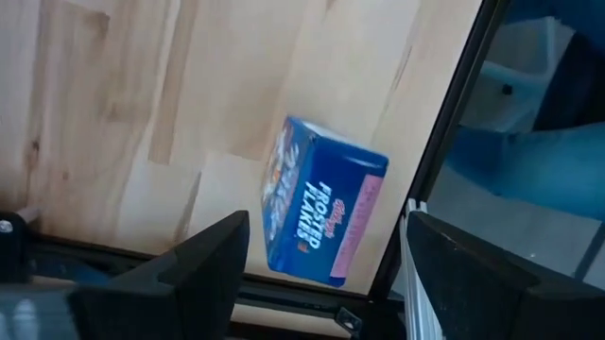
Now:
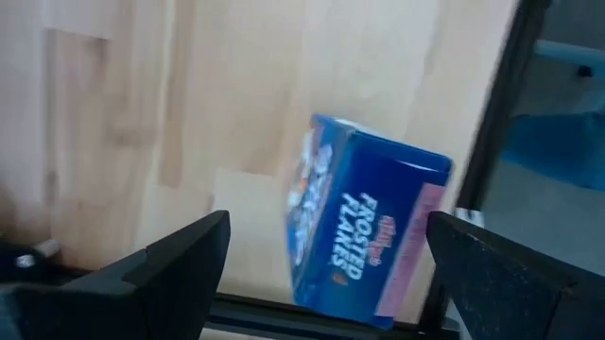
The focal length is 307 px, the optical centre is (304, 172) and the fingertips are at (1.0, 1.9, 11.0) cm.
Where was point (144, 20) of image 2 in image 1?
[148, 4]
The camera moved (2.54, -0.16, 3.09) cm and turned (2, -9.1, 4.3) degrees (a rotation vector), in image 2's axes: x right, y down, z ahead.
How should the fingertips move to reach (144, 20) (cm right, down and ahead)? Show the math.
Match in image 1: (148, 4)
Lens distortion: small
Without the rotation = (148, 4) rotated by (-2, 9.1, -4.3) degrees = (197, 37)
Disparity in x = 197 - 144 = 53 px
Pixels from centre = 197 - 304 = -107 px
Depth = (focal length · move right - pixels from centre · move ahead) / disparity = (307 · 2.54 - (-107) · 3.09) / 53 = (779.78 - (-330.63)) / 53 = 1110.41 / 53 = 21.0 cm
Right of the camera ≈ -11.1 cm
Down from the camera ≈ -10.6 cm
Offset = (right, down, depth) - fingertips = (-11.1, -10.6, 21.0) - (1.0, 1.9, 11.0) = (-12.1, -12.5, 10.0) cm
Between the fingers? no
